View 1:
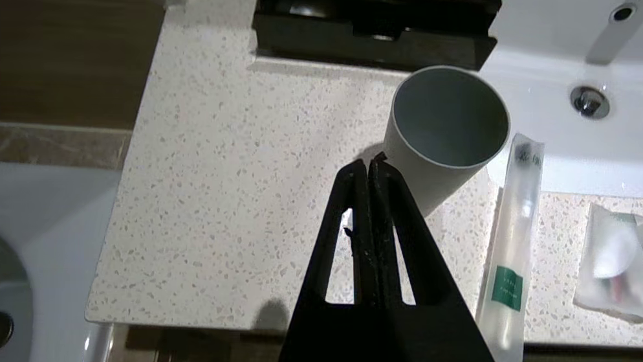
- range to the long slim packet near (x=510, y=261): 32.6 cm
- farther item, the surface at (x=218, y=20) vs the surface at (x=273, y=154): the surface at (x=218, y=20)
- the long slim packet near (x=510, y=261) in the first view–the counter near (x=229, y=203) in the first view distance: 23.1 cm
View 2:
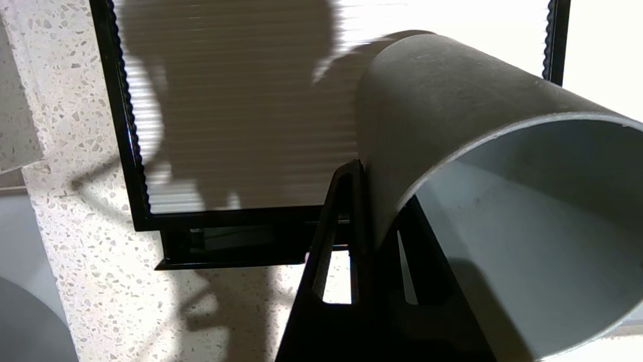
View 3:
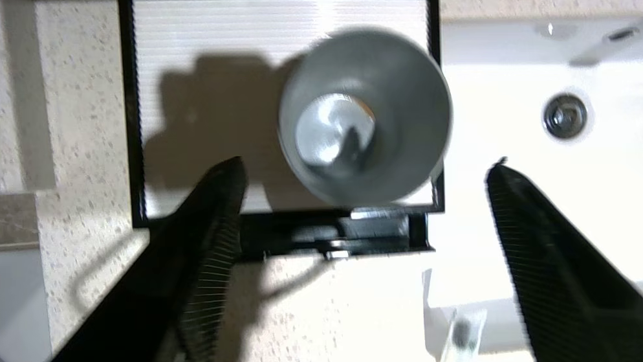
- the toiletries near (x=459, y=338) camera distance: 36.9 cm
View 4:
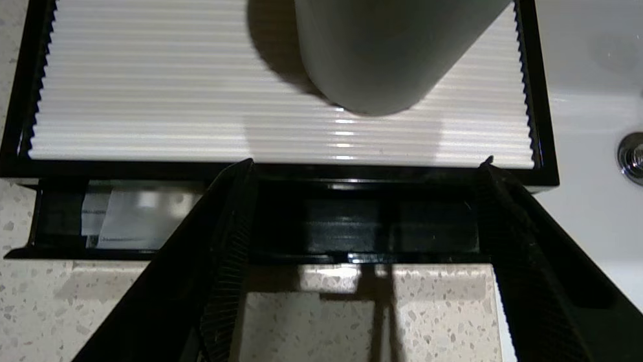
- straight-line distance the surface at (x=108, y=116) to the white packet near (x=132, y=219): 4.7 cm
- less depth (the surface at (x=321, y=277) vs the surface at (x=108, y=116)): the surface at (x=108, y=116)
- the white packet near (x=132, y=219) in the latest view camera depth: 18.7 cm
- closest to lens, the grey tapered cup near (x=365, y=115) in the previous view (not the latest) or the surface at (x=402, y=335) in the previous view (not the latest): the grey tapered cup near (x=365, y=115) in the previous view (not the latest)
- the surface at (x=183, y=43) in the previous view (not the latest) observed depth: 29.5 cm
